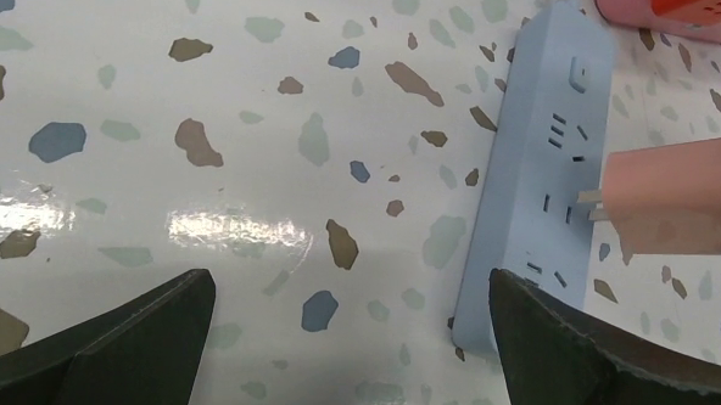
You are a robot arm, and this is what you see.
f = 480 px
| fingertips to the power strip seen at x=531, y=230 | 8.0 centimetres |
